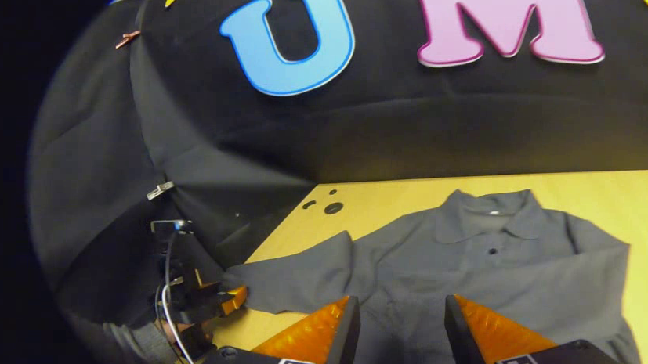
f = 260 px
**Question:** Looking at this photo, is the grey button-up shirt at pixel (494, 272) or the spot at (185, 147) farther from where the picture was taken?
**Answer:** Of the grey button-up shirt at pixel (494, 272) and the spot at (185, 147), the one with the larger depth is the spot at (185, 147).

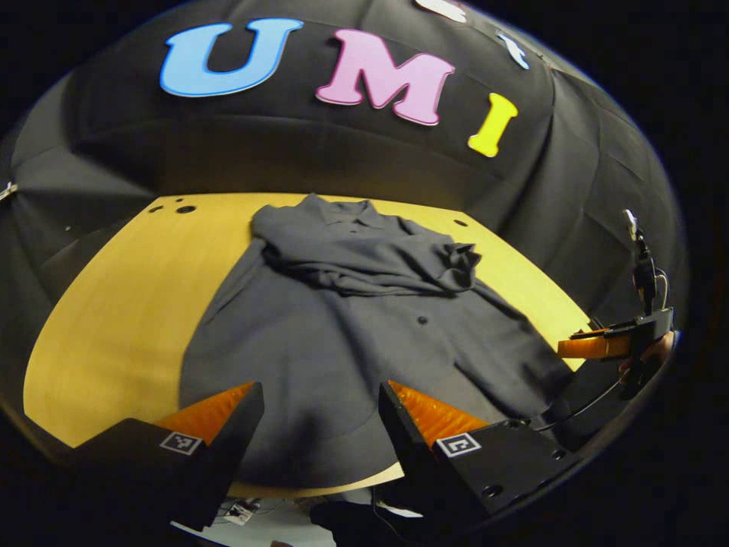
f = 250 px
**Question:** Looking at this photo, is the spot at (375, 303) or the spot at (416, 140) farther from where the picture was taken?
**Answer:** Of the spot at (375, 303) and the spot at (416, 140), the one with the larger depth is the spot at (416, 140).

